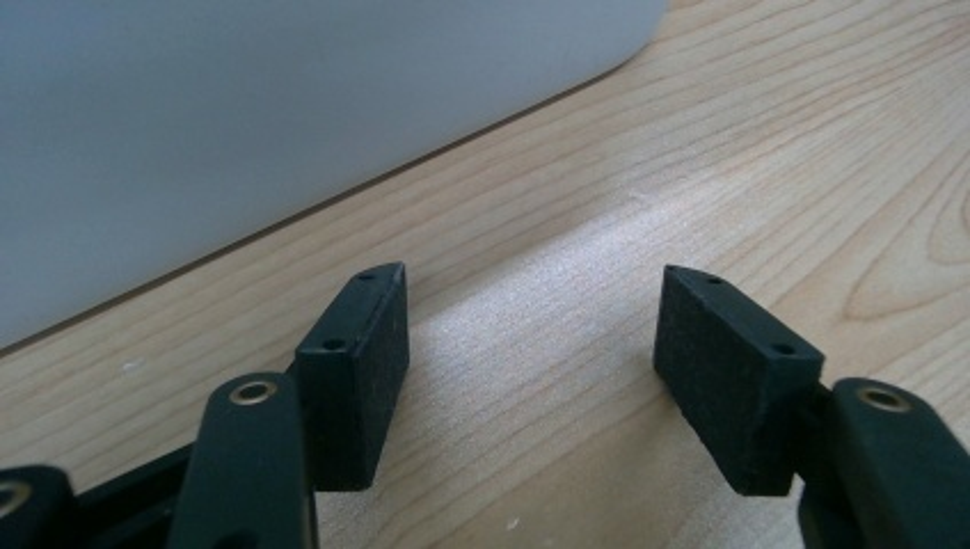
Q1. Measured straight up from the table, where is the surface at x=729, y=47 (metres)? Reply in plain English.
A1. Its height is 0.000 meters.

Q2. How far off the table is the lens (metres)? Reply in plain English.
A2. It's 0.102 meters up.

